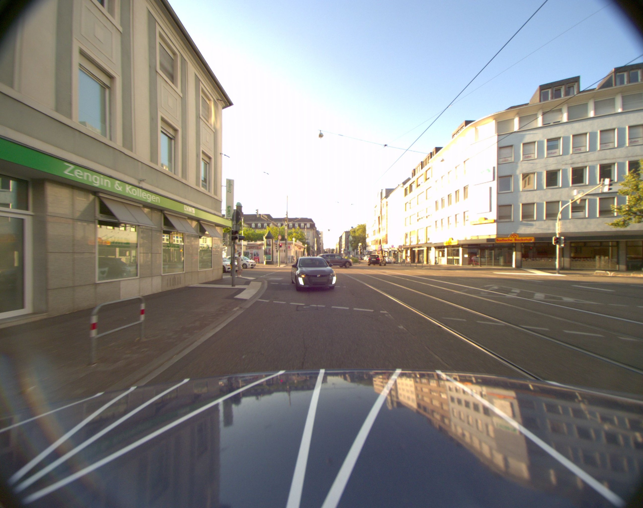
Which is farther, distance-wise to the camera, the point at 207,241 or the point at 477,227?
the point at 477,227

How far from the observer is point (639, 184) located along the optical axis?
58.3 ft

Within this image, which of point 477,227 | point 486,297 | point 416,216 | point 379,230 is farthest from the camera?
point 379,230

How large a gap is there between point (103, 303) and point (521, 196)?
32162 mm

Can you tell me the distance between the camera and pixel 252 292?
9.97 metres

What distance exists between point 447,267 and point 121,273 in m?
30.3

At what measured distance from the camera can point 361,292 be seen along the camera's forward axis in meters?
9.76

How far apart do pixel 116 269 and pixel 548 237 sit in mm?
32581

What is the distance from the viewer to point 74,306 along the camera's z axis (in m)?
5.85

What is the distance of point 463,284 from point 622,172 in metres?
22.5

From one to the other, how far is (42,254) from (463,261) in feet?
108

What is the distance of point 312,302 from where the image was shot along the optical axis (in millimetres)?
7834

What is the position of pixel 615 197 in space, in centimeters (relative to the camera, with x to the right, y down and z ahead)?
(2625, -533, 2027)

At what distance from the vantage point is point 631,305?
7308 mm

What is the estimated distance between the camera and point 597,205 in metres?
20.7

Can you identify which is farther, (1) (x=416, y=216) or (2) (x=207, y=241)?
(1) (x=416, y=216)

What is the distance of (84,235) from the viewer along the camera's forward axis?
6090 millimetres

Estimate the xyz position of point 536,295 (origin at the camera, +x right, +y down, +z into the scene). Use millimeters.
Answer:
(8537, 1538, 9021)

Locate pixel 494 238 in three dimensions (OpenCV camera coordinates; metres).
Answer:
(18.29, -1.96, 24.09)

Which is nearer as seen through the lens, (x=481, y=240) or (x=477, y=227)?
(x=481, y=240)

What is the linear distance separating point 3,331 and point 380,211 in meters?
67.8

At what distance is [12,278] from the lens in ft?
16.9

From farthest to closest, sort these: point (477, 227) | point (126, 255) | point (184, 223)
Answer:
point (477, 227) → point (184, 223) → point (126, 255)
